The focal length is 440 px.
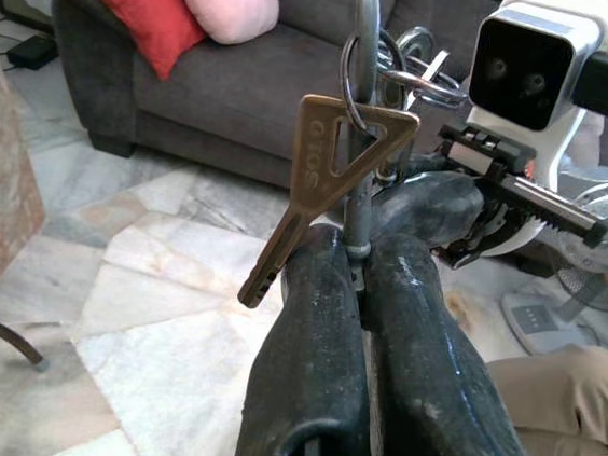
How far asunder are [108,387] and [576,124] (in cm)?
101.0

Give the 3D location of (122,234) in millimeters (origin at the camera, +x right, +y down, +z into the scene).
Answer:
(-512, 19, 1254)

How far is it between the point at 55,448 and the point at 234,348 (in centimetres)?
40.4

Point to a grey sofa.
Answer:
(298, 77)

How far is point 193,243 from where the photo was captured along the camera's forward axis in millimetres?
1291

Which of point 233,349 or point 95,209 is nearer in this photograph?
point 233,349

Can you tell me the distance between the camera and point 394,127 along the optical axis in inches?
3.47

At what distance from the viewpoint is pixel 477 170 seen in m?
0.186

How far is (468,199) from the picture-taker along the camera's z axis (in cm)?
16.3

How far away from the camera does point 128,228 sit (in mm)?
1276

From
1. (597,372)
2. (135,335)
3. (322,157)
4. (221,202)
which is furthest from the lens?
(221,202)

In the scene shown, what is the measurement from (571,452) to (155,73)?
1.268 m

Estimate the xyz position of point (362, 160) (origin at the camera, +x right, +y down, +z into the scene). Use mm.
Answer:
(12, -14, 90)

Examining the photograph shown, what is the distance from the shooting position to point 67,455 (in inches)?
33.22

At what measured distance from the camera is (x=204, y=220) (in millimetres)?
1365

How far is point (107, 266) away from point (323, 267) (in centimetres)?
120.6

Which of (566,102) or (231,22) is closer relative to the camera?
(566,102)

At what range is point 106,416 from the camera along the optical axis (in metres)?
0.906
